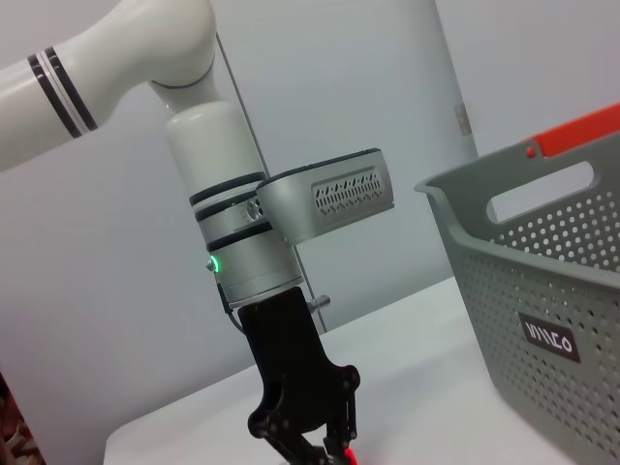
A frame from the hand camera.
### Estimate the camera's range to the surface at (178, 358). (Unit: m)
about 0.814 m

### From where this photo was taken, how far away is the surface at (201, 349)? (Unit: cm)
about 82.0 cm

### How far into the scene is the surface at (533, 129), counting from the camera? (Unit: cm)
about 69.6 cm

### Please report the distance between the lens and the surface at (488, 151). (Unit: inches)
about 31.0 in

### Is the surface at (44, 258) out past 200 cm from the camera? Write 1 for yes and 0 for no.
0

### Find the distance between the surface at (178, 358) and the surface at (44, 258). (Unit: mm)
about 220 mm

